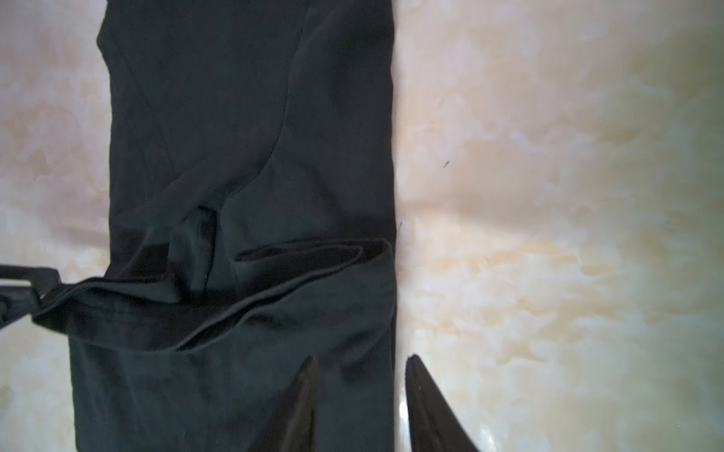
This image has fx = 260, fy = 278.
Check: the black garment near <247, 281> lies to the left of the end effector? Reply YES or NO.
YES.

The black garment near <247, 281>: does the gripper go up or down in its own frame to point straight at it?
Down.

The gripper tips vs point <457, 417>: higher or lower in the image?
Higher.

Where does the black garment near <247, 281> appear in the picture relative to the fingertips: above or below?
Above.

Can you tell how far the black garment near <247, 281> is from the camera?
Approximately 0.176 m.

